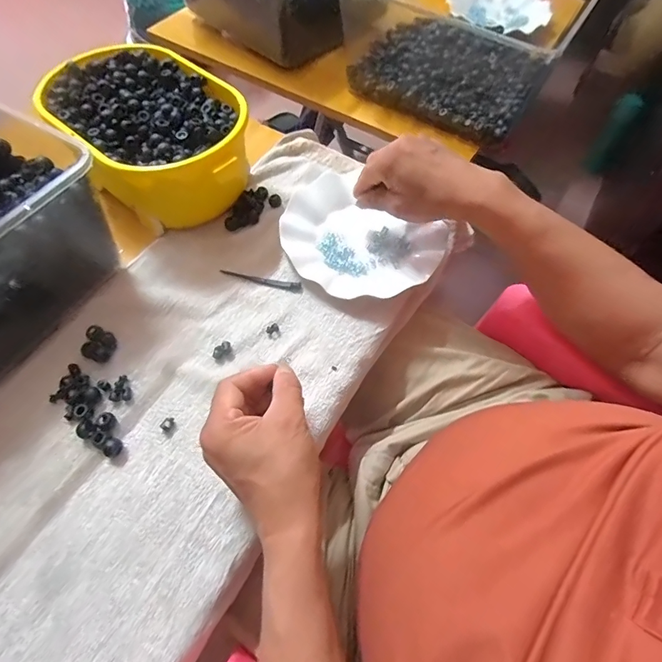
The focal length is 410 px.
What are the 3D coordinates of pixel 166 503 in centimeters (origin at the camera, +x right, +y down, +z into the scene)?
(-13.7, 14.3, 34.4)

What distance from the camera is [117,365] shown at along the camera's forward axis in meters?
0.400

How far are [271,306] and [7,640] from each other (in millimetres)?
333

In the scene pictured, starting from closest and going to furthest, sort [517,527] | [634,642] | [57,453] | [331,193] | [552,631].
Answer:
[634,642] → [552,631] → [517,527] → [57,453] → [331,193]

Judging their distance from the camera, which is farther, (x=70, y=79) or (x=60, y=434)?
(x=70, y=79)

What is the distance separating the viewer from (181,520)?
1.111 feet

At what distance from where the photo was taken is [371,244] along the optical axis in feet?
1.575

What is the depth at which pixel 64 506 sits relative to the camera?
34.3 cm

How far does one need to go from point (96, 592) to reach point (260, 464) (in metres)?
0.171

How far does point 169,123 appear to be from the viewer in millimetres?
428

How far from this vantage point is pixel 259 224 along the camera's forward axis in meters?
0.488

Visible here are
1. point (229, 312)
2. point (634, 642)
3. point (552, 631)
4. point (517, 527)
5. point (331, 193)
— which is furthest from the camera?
point (331, 193)

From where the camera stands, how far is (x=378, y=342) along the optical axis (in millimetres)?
430

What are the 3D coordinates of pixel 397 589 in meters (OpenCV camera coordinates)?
(0.045, 0.176, 0.283)

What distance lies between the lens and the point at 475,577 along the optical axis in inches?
9.79

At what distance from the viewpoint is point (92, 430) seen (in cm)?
36.8

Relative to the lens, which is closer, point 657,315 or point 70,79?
point 657,315

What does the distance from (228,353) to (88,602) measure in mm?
221

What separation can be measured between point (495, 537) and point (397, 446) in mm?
162

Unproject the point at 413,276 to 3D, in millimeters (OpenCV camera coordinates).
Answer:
(89, -58, 443)

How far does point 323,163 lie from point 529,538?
1.597 feet

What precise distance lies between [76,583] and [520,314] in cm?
47.0

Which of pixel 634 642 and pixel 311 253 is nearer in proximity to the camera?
pixel 634 642
